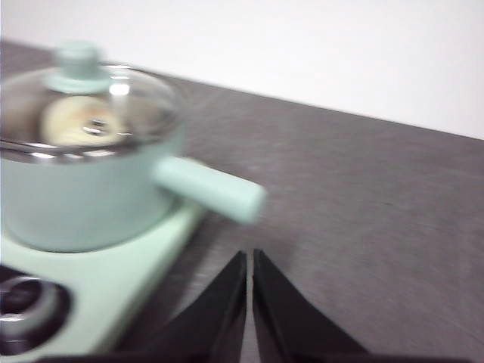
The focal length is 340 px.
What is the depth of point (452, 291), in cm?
34.1
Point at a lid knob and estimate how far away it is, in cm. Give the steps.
Location: (79, 75)
Opposite edges: (77, 40), (77, 93)
Span in pixels = 93 - 40 = 53 px
Real span ≈ 4.0 cm
Distance = focal length × real span / span in pixels = 340 × 4.0 / 53 = 25.7 cm
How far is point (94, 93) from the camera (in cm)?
25.6
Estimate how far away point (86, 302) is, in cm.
22.4
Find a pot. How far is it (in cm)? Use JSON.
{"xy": [94, 172], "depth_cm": 22.5}
